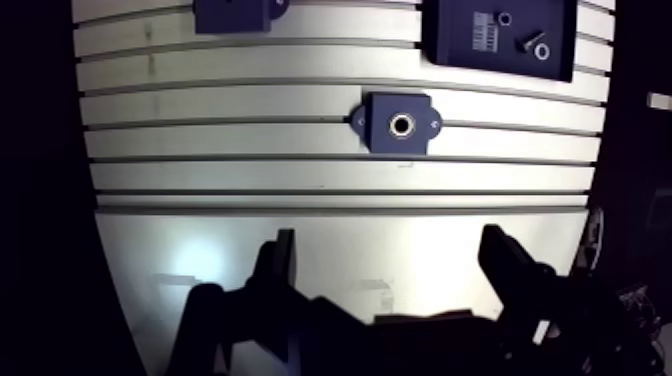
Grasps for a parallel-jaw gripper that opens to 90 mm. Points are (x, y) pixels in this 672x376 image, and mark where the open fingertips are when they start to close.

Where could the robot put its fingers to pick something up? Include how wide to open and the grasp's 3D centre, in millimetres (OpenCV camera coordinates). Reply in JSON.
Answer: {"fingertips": [[395, 155], [400, 87]], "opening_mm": 90, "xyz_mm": [98, -90, 479]}

